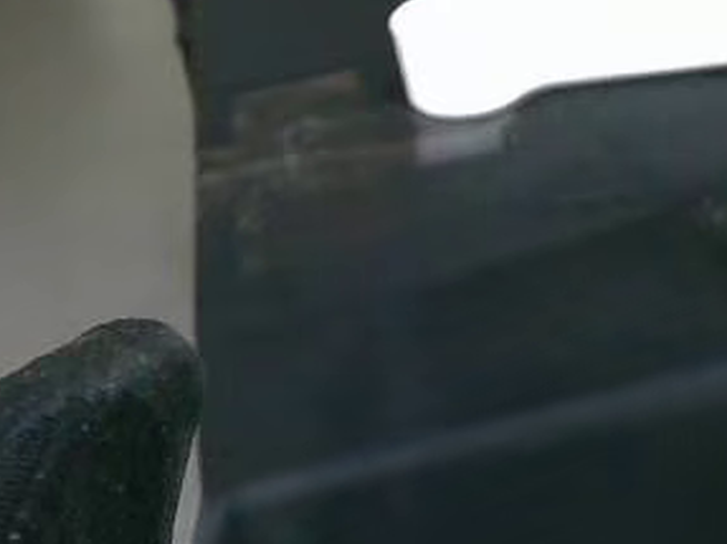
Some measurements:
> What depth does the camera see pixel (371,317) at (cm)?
31.4 cm.
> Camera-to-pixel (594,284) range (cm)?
30.3 cm.
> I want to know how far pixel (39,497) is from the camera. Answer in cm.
7.4 cm.
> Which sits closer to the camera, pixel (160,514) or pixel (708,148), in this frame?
Pixel (160,514).
